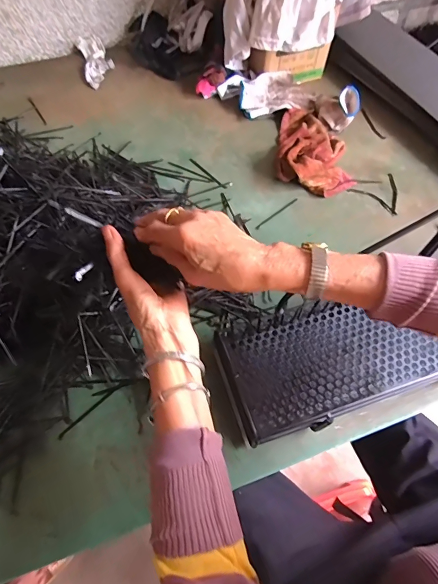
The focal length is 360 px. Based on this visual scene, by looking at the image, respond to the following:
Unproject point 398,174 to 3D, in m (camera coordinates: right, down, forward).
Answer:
(0.367, -0.241, 0.728)

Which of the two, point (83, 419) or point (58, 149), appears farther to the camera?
point (58, 149)

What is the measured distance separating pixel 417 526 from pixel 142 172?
0.726m

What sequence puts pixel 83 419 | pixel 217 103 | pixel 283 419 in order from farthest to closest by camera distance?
pixel 217 103 > pixel 83 419 > pixel 283 419

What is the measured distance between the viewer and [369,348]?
0.456 metres

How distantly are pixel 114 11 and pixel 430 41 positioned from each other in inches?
39.99

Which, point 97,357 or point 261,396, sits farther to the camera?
point 97,357

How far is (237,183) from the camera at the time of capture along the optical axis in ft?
2.326

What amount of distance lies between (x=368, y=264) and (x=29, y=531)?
49.0 cm

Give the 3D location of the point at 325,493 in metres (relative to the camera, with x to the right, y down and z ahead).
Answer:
(0.286, 0.538, 0.951)

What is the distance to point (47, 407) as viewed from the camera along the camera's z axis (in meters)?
0.491

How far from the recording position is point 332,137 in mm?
770

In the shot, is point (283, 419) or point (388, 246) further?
point (388, 246)

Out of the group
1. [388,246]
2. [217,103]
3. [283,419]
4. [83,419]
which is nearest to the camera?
[283,419]

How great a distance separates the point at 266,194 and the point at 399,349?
382 mm

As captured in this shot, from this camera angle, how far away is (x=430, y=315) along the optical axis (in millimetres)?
323

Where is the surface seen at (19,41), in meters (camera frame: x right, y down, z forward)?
(-0.481, -0.604, 0.859)

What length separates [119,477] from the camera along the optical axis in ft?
1.515

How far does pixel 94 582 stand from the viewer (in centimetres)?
85.8

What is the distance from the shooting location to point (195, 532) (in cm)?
28.1

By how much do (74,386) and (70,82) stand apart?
28.77 inches

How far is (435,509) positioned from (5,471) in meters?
0.561

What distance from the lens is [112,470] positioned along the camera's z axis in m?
0.464
